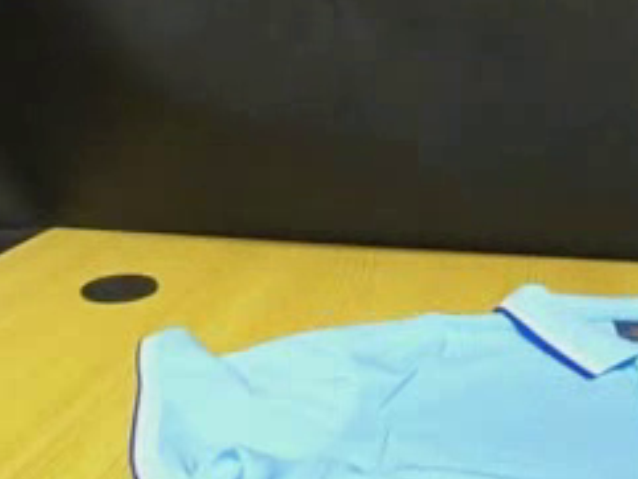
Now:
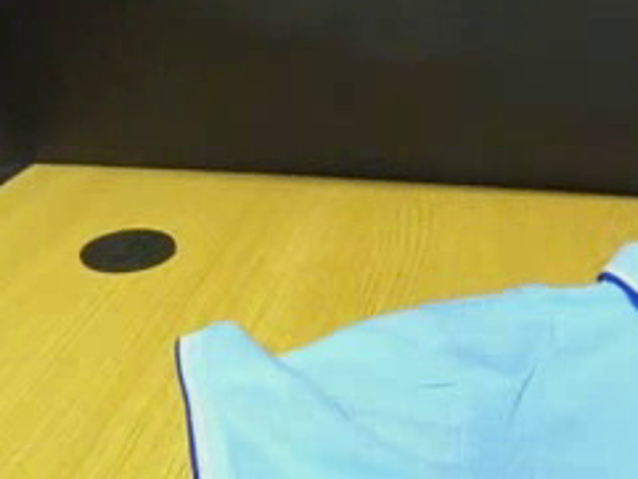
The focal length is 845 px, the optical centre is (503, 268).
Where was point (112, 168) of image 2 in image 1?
[119, 231]
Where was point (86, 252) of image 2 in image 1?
[84, 289]
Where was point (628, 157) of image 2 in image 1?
[547, 216]
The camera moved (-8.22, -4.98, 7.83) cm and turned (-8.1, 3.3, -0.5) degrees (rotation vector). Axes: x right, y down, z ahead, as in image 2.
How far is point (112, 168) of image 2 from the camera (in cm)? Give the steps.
Same point in image 1: (119, 231)
Lens distortion: too large to triangulate
Depth by eye ≈ 53.5 cm
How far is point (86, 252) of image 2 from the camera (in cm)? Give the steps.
Same point in image 1: (84, 289)
Lens distortion: too large to triangulate
Depth by eye ≈ 42.7 cm
